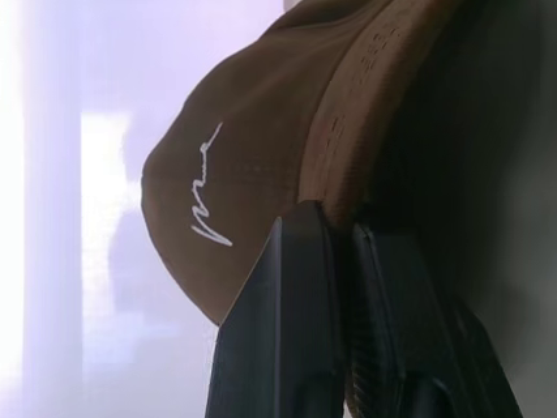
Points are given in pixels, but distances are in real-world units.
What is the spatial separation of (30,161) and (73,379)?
31.8cm

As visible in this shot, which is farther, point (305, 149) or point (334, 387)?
point (305, 149)

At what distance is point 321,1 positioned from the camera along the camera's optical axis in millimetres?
220

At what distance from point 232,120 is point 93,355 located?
2.231 feet

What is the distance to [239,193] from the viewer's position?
159 millimetres

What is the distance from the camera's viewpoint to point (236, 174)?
0.525 feet

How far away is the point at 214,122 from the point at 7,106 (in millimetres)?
641

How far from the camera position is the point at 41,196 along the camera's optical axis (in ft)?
2.376

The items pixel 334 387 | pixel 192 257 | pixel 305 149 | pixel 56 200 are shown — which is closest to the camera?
pixel 334 387

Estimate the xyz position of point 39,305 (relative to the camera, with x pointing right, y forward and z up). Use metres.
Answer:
(-0.337, 0.736, -0.135)

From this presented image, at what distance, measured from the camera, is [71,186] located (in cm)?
72.2

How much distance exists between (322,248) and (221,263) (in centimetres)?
10.4

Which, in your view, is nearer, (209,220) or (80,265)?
(209,220)

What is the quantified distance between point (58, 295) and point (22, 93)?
287 millimetres

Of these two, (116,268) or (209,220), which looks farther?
(116,268)

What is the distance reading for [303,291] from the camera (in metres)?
0.068

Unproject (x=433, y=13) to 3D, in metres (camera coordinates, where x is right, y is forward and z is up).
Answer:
(0.026, 0.085, 0.033)

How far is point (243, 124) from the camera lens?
16.4cm

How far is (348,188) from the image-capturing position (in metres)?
0.084

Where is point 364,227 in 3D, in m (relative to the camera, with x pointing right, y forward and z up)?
(0.013, 0.078, -0.003)

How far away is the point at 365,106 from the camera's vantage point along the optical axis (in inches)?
3.33

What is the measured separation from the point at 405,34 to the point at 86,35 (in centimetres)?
70.1

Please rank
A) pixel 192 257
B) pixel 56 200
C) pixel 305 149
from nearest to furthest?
pixel 305 149 < pixel 192 257 < pixel 56 200
